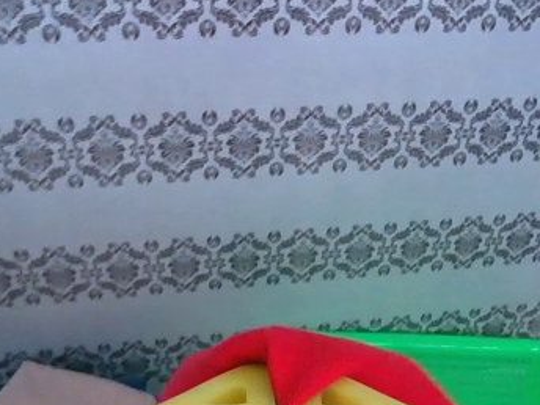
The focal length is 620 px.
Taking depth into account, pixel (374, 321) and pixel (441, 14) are 0.349 m apart.
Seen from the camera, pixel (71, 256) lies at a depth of 0.591 m.
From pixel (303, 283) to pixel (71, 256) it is 0.235 m.
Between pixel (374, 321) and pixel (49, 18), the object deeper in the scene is pixel (374, 321).
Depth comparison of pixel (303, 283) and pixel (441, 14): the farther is pixel (303, 283).
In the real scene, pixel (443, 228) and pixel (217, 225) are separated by 0.234 m, point to point.
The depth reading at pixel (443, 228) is 0.639 m.
